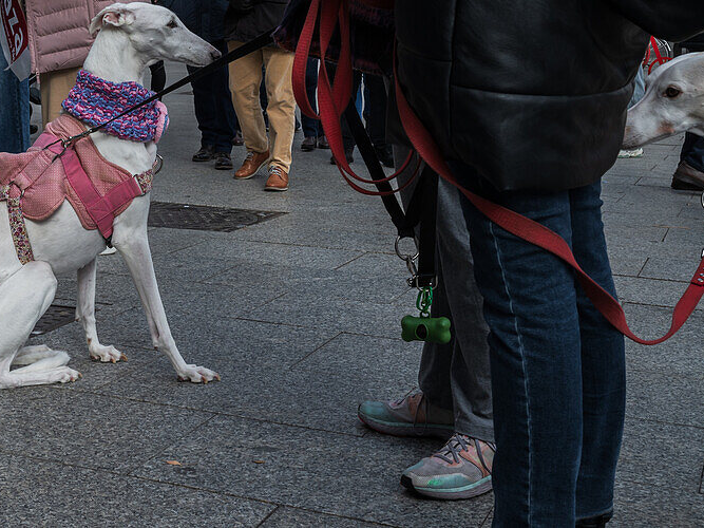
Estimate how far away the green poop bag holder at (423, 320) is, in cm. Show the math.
Opposite edges: (414, 255), (410, 342)
Physical size ~ 22.3 cm
Apparent size = sqrt((414 - 410)**2 + (342 - 255)**2) = 87 px
Focal length ~ 1070 px
Distance = focal length * physical size / apparent size = 1070 * 22.3 / 87 = 274.3 cm
